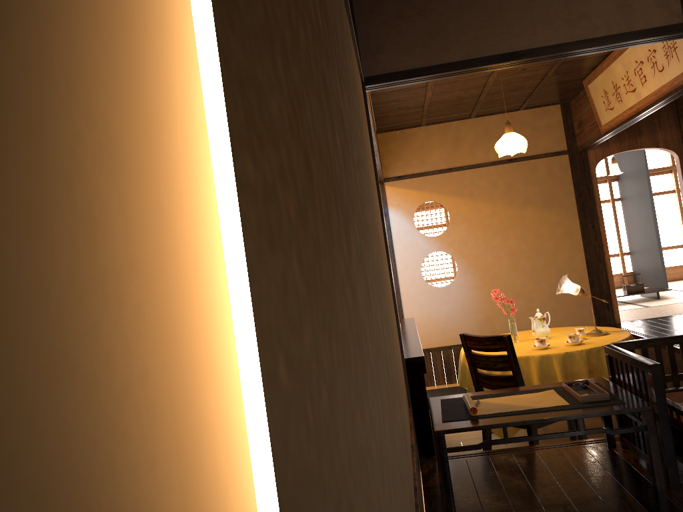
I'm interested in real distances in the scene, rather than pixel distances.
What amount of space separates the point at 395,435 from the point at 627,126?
17.0ft

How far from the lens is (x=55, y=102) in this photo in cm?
23

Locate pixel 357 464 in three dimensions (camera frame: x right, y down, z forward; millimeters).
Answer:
(13, 192, 503)

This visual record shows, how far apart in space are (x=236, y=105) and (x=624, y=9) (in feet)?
11.0

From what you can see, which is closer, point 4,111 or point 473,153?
point 4,111

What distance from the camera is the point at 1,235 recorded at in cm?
18

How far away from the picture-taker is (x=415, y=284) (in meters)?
6.94

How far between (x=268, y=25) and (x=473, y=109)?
21.3 ft

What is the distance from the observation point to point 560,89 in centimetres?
624

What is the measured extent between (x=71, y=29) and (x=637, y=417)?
277 centimetres

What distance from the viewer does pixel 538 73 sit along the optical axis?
551 cm

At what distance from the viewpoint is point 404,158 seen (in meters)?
7.01

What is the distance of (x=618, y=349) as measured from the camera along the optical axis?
2.77 m

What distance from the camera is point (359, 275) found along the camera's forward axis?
33.7 inches

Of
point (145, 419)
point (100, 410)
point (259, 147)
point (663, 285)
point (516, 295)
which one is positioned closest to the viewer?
point (100, 410)

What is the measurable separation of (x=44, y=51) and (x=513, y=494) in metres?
2.71

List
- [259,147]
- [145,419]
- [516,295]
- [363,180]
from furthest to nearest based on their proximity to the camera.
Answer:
[516,295] > [363,180] > [259,147] > [145,419]

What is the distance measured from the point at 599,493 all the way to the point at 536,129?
5161 millimetres

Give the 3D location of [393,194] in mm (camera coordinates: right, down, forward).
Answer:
(612, -528, 7004)

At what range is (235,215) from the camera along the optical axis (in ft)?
10.7

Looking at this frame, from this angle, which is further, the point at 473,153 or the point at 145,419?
the point at 473,153

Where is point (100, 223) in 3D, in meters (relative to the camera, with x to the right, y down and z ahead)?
(-0.10, -0.01, 0.25)
